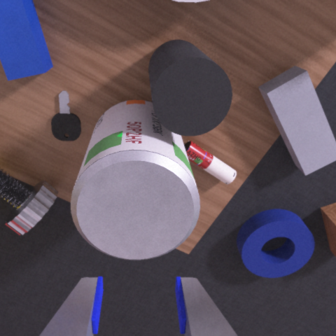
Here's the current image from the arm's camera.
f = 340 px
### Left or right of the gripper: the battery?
Right

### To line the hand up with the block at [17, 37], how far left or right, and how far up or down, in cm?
Left by 8.3 cm, then up by 6.7 cm

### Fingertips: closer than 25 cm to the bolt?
Yes

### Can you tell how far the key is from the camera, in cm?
27.9 cm

